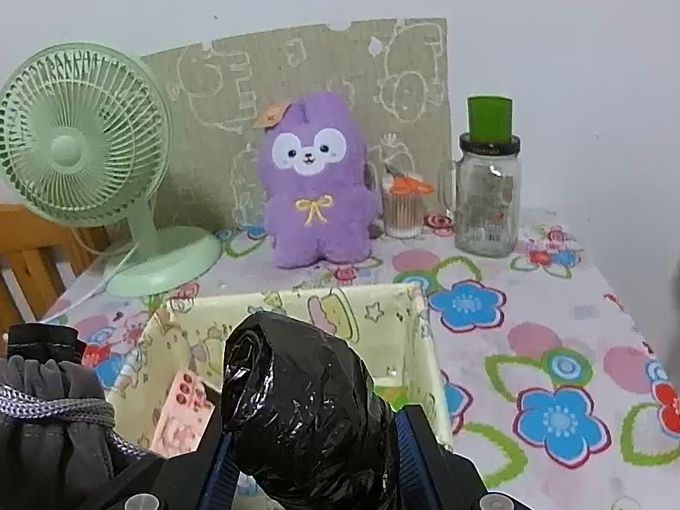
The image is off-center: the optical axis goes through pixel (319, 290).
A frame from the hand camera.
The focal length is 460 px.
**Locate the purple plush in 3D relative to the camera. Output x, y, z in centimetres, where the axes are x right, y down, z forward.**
(0.2, -10.3, 52.9)

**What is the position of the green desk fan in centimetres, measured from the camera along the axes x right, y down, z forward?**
(-23.8, -17.5, 39.8)

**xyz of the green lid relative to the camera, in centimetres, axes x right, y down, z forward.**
(18.7, -20.3, 44.7)

